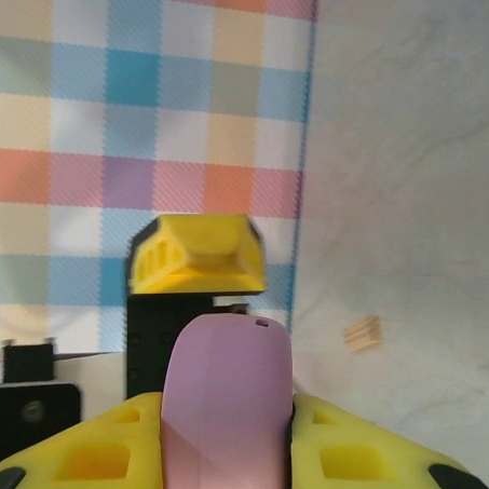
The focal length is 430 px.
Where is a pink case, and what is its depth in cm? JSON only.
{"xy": [227, 416], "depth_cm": 7.6}
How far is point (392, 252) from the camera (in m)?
0.45
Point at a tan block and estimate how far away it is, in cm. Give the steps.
Pixel: (364, 333)
Opposite edges: (360, 319), (366, 349)
Size in pixels = sqrt((366 - 360)^2 + (349 - 319)^2) = 31 px
Real size ≈ 3.6 cm
Depth = focal length * real size / size in pixels = 430 * 3.6 / 31 = 49.9 cm
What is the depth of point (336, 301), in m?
0.58
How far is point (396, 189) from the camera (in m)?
0.45
